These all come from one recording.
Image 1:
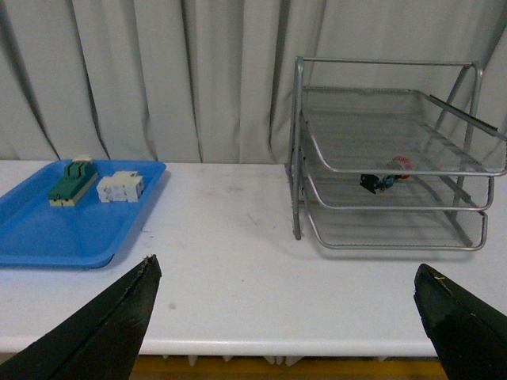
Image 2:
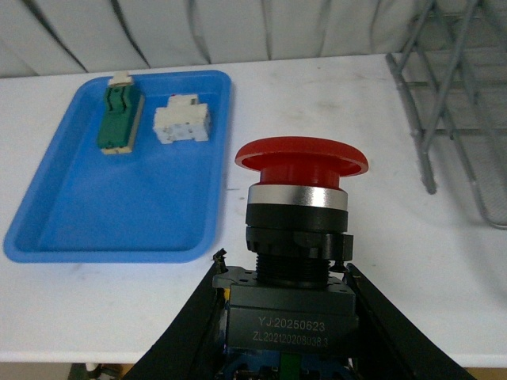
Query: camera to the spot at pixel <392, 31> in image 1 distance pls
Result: 60.0 cm
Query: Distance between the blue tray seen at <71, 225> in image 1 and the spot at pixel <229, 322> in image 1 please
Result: 34.3 cm
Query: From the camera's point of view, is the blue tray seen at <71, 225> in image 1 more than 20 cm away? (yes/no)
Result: Yes
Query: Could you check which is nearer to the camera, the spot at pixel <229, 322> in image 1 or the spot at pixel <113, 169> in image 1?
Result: The spot at pixel <229, 322> in image 1
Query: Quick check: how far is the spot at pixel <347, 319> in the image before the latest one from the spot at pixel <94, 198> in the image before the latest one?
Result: 50.9 cm
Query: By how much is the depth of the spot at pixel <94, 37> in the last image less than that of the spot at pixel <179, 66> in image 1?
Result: 10.9 cm
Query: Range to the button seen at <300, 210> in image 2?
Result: 7.8 cm
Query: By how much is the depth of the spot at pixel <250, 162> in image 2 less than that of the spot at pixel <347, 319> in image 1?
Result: 30.1 cm
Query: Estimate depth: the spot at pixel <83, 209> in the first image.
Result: 58.7 cm
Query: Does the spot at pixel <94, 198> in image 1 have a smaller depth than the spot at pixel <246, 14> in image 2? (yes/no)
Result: No
